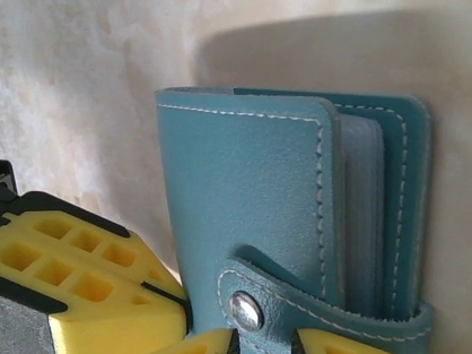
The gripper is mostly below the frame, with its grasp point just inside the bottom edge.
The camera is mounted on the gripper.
If the end effector travels 2.4 centimeters straight along where it's pointed, does it stop short of the round silver stud at (245, 310)? Write 1 for yes and 0 for no. -> 0
